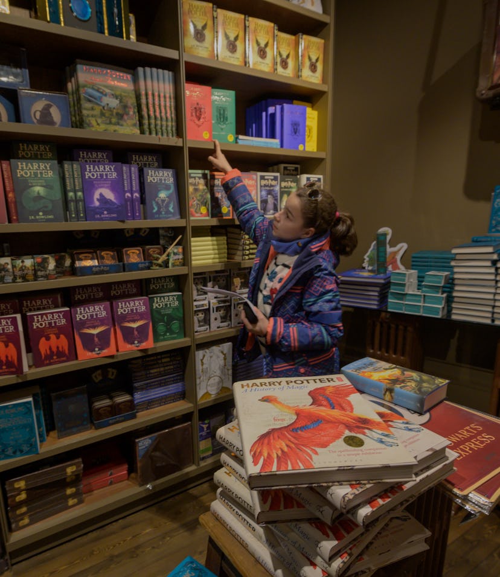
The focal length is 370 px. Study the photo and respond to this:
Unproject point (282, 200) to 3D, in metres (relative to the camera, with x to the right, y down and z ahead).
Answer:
(0.21, -0.56, 2.38)

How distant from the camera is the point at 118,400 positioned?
6.49 ft

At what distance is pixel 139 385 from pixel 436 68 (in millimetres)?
2789

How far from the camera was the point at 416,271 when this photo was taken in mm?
2463

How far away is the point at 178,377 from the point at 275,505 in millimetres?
1476

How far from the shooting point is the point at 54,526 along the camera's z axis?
181 centimetres

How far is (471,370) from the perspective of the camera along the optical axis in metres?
2.57

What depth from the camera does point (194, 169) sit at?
2.15m

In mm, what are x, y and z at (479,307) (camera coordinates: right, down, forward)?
(1328, 110, 2158)

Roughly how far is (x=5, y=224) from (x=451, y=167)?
8.60 ft

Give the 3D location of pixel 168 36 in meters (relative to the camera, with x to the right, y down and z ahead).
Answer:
(-0.42, -1.28, 1.90)

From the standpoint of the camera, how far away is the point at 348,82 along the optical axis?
3.04 metres

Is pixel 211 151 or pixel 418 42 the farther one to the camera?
pixel 418 42

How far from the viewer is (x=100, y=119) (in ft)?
5.60

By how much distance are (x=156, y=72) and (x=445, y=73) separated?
1.91 meters

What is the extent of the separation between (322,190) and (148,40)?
1373 millimetres

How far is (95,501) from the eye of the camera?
1.95m

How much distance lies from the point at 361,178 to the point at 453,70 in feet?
2.99

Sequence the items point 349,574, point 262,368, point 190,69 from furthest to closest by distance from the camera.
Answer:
point 262,368, point 190,69, point 349,574

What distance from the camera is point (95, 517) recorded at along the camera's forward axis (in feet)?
6.39

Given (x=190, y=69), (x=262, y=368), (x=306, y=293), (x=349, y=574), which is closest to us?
(x=349, y=574)

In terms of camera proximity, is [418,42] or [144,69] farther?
[418,42]
